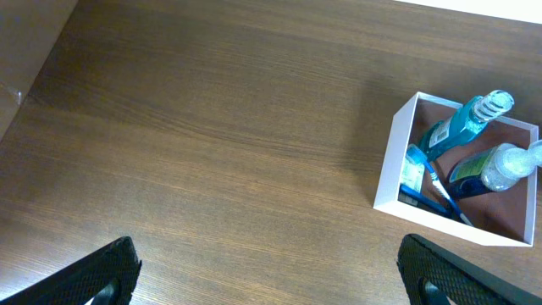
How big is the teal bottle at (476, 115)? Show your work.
Real size ≈ 15.6 cm
Edge pixels: (424, 152), (508, 94)
Apparent size = sqrt((508 - 424)^2 + (152 - 94)^2) = 102 px
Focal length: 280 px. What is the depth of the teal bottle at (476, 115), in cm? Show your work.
Distance from the camera = focal length * real size / apparent size = 280 * 15.6 / 102 = 42.8 cm
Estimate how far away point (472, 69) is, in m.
0.567
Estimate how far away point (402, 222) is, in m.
0.473
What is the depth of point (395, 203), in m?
0.405
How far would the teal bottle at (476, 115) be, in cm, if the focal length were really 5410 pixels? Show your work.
Distance from the camera = focal length * real size / apparent size = 5410 * 15.6 / 102 = 827.4 cm
